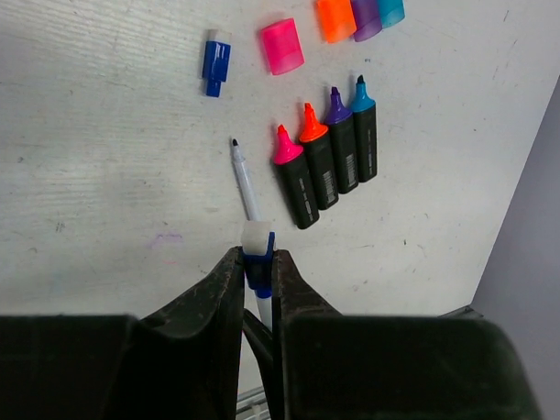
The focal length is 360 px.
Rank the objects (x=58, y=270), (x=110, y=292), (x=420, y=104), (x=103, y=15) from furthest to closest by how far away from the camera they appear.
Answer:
(x=420, y=104) → (x=110, y=292) → (x=58, y=270) → (x=103, y=15)

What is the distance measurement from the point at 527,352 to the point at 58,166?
0.772 m

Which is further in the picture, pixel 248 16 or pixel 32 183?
pixel 248 16

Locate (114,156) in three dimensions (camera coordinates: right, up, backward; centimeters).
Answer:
(-10.3, 3.3, -22.0)

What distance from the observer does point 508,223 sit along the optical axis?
643 millimetres

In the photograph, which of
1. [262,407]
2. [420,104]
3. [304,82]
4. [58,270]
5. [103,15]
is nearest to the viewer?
[103,15]

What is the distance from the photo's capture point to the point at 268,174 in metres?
0.294

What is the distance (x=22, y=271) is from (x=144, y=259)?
0.073 metres

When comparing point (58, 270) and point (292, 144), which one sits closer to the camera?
point (58, 270)

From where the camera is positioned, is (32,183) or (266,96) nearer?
(32,183)

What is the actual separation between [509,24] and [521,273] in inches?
16.75

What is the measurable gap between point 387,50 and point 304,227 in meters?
0.174

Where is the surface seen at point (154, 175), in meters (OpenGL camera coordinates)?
(-0.084, 0.023, -0.240)

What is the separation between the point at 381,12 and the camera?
0.939 ft

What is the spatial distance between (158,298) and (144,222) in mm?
66

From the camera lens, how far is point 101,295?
247mm

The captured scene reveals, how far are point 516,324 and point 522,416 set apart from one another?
0.769 m

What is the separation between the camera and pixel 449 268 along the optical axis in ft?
1.821

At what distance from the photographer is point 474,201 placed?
523mm

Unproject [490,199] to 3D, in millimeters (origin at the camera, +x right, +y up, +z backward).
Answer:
(323, 16, -553)

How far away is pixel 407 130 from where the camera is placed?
14.85 inches

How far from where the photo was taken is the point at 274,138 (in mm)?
285

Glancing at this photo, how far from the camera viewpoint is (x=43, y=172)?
20.1 cm
